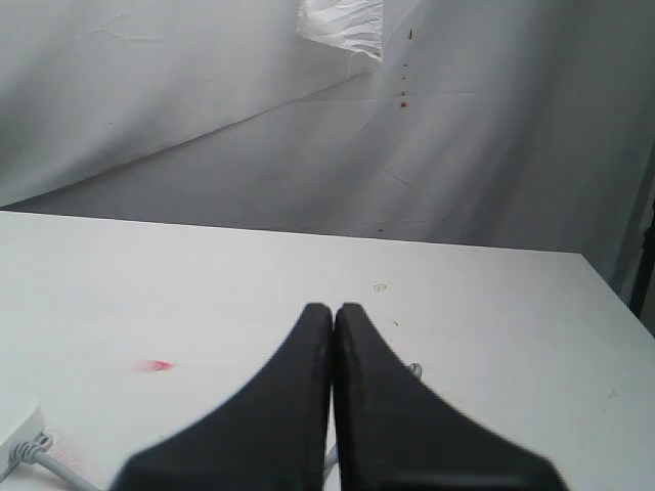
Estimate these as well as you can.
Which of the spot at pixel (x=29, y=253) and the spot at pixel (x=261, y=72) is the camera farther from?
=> the spot at pixel (x=261, y=72)
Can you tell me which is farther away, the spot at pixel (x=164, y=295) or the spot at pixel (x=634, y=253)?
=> the spot at pixel (x=634, y=253)
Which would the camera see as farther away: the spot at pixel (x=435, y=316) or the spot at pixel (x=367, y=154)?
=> the spot at pixel (x=367, y=154)
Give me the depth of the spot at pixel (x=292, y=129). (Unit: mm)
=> 902 millimetres
